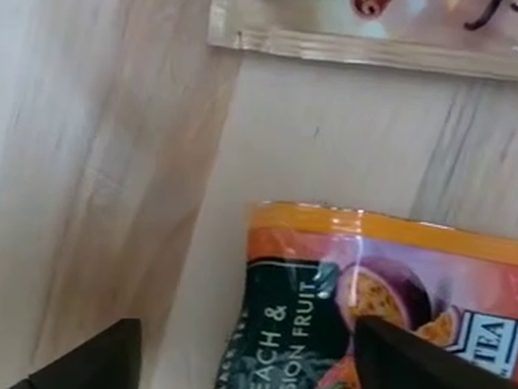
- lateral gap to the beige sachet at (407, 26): 2.8 centimetres right.
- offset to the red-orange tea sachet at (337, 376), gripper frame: 1.9 centimetres right, 0.6 centimetres down and 0.5 centimetres back.
